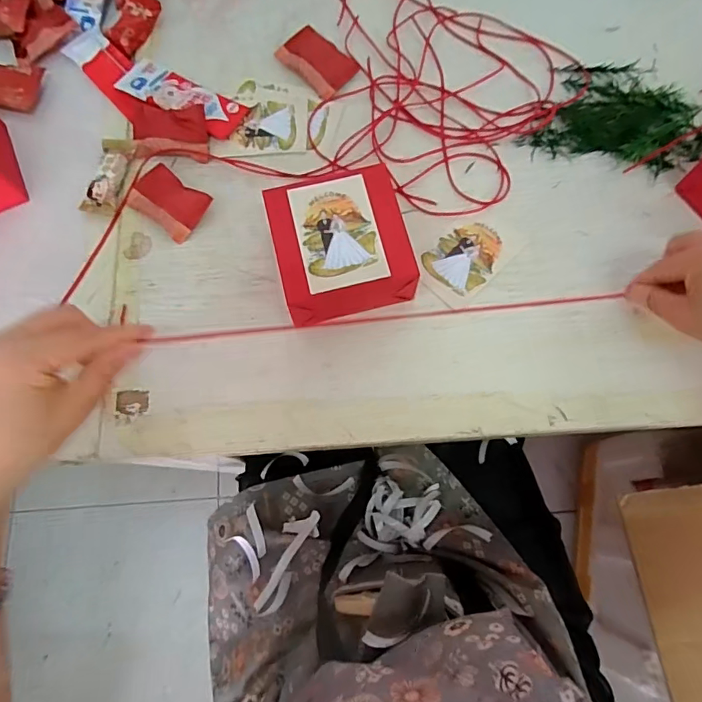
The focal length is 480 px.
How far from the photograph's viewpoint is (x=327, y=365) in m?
0.390

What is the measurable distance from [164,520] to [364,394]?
2.869 feet

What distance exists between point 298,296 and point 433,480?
1.017 ft

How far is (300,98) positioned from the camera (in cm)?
46.4

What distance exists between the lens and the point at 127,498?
1.059m

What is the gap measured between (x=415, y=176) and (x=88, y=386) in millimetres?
317

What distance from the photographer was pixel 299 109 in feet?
1.510

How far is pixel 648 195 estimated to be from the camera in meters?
0.429

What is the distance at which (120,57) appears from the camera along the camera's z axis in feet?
1.565

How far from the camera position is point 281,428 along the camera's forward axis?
375mm

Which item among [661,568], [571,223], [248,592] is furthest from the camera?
[248,592]

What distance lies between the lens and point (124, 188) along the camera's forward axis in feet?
1.430

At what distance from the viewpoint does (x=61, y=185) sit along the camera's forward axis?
448 mm

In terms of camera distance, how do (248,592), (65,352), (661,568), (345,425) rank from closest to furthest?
(65,352), (345,425), (661,568), (248,592)

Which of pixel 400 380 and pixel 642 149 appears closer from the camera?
pixel 400 380

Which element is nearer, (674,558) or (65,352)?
(65,352)

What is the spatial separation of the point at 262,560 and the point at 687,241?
49.2 cm

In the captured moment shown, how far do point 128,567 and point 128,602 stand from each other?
0.242 feet

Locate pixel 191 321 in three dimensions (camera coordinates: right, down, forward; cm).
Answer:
(-13.2, -2.4, 40.0)

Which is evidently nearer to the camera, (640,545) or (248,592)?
(640,545)

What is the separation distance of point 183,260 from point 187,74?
0.199 m

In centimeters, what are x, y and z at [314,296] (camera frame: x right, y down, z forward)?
(-2.7, -4.0, 35.3)

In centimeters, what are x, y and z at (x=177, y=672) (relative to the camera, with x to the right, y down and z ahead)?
(-36.5, 67.6, 101.5)
